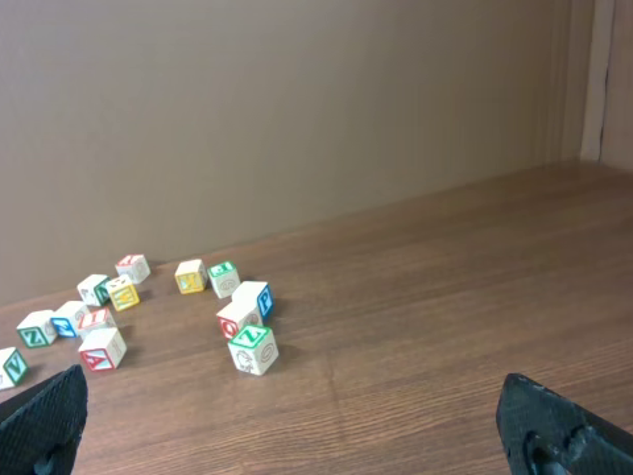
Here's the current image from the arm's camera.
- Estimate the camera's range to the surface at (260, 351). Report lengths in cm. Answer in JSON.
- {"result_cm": 37.5}
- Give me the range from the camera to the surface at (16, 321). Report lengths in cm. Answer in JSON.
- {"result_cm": 55.0}
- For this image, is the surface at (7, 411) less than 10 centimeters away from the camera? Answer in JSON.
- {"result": true}
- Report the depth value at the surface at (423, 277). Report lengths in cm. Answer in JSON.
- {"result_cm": 47.1}
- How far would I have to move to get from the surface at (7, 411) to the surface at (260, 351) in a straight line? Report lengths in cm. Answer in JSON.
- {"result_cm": 31.4}
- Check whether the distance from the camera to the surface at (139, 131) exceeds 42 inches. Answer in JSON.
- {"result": false}
